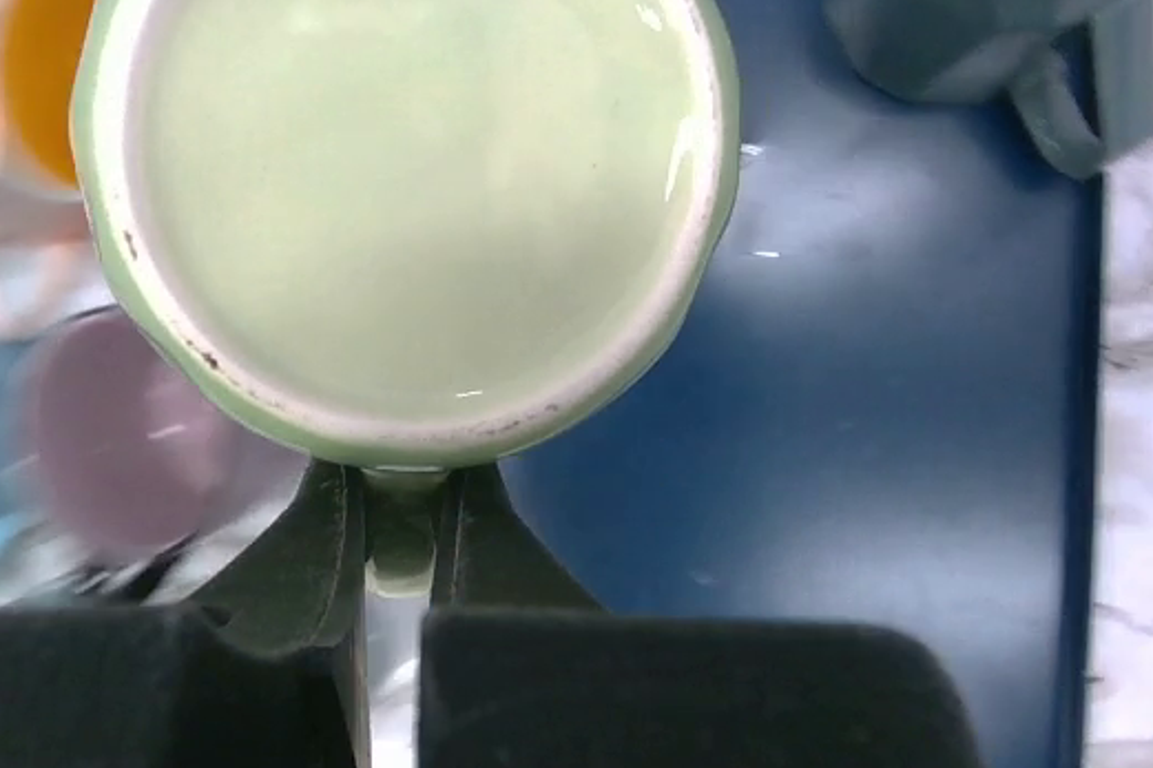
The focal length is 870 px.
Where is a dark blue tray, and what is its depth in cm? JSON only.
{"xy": [857, 441], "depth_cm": 31.2}
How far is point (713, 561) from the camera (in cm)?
32.8
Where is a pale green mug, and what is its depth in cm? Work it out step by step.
Position in the image: (406, 98)
Edges: (74, 135), (738, 135)
Apparent span = 738 − 74 = 664 px
Actual span ≈ 7.8 cm
Depth = focal length × actual span ÷ apparent span = 870 × 7.8 ÷ 664 = 10.2 cm
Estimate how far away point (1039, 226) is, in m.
0.29
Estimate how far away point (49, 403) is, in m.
0.32
